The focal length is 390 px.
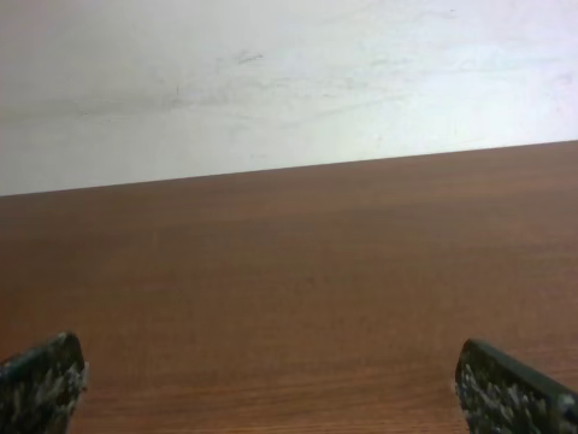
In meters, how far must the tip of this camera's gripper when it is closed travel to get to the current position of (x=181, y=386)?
0.225

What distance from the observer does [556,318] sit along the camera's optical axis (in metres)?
0.311

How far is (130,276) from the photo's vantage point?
41.1 cm

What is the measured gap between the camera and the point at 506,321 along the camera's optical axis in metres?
0.314

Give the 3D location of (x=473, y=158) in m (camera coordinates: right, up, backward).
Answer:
(0.274, 0.087, -0.588)

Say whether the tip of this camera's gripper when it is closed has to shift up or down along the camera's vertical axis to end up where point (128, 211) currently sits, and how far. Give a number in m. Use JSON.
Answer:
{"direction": "up", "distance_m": 0.041}

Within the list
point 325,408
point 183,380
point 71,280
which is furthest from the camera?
point 71,280

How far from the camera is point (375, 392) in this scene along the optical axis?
10.60 inches

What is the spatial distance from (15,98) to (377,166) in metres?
0.551

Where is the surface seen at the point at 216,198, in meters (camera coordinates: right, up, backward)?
(-0.104, 0.026, -0.554)

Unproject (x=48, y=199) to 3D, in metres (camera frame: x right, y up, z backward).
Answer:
(-0.385, 0.028, -0.611)

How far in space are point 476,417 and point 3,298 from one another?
462mm

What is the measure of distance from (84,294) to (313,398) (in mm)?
260

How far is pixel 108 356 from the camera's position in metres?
0.318

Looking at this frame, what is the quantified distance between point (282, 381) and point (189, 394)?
0.222 ft

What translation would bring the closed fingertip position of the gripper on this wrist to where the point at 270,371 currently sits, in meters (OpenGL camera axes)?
(-0.010, -0.082, -0.196)

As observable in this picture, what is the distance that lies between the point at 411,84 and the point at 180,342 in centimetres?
46.5

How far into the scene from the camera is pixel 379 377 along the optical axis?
0.914 feet

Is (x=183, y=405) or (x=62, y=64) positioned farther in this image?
(x=62, y=64)

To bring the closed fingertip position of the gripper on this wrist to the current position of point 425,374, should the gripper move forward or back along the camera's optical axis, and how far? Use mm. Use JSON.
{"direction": "forward", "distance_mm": 183}

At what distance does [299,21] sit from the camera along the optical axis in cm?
52.2

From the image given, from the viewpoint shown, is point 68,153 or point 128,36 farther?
point 68,153

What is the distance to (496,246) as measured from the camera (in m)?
0.400

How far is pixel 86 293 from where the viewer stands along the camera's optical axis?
39.3 cm

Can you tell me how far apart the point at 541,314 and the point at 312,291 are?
0.188 meters

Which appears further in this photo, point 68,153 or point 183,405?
point 68,153

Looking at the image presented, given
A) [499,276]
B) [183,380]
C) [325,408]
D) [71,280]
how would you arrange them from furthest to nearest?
[71,280], [499,276], [183,380], [325,408]
